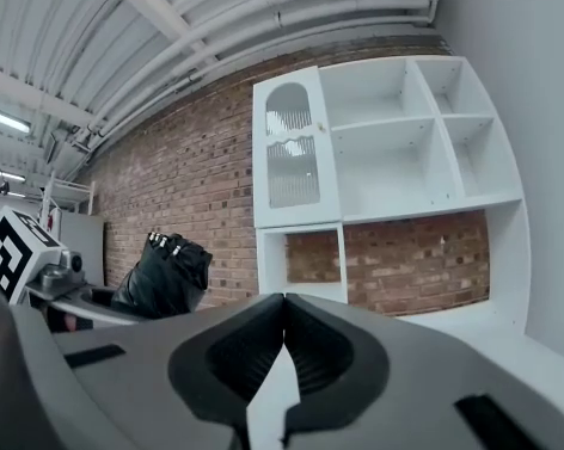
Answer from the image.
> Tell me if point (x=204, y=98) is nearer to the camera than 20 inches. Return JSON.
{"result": false}
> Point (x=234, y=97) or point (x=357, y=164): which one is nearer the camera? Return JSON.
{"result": "point (x=357, y=164)"}
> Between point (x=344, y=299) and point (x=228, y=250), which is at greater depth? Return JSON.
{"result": "point (x=228, y=250)"}
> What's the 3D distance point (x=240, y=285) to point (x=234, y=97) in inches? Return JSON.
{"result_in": 48.8}
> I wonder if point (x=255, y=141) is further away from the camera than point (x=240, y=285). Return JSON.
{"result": false}
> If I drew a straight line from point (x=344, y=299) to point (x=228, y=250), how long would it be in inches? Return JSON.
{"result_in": 27.5}
